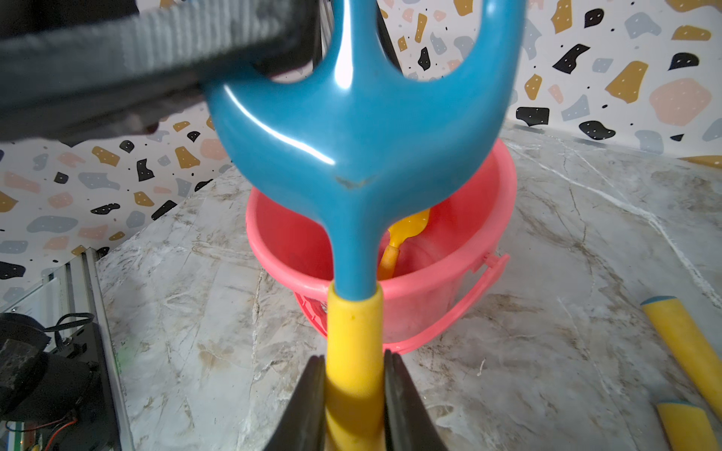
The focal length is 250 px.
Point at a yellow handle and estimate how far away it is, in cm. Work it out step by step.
Position in the image: (354, 356)
Edges: (326, 367), (382, 367)
Size in the image = 382 − 326 = 56 px
Actual size ≈ 1.7 cm
Distance from the camera = focal length × actual size ÷ size in the image = 250 × 1.7 ÷ 56 = 7.6 cm
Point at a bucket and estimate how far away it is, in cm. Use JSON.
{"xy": [419, 284], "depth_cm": 13.8}
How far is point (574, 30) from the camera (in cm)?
37.8
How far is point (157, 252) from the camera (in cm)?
47.6
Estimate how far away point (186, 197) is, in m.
0.62
